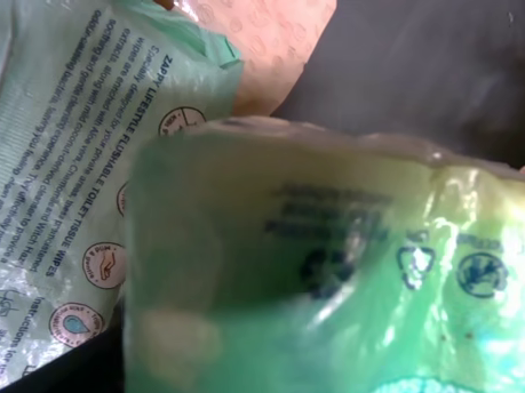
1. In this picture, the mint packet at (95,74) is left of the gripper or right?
Left.
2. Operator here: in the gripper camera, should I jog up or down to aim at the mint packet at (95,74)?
Up.
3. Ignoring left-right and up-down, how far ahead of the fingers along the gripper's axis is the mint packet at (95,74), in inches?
Approximately 0.5 in.
